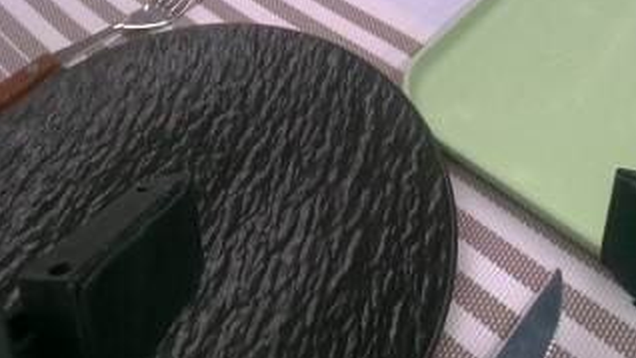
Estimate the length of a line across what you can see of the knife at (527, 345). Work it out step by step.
Real span ≈ 1.5 cm
Edges: (508, 333), (545, 357)
Apparent span = sqrt((545 - 508)^2 + (357 - 333)^2) = 44 px
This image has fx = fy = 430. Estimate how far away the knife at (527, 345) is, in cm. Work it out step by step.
Depth = focal length * real span / apparent span = 430 * 1.5 / 44 = 14.7 cm
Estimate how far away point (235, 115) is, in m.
0.200
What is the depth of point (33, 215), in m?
0.172
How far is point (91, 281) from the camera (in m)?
0.057
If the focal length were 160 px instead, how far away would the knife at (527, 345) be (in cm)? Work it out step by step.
Depth = focal length * real span / apparent span = 160 * 1.5 / 44 = 5.5 cm
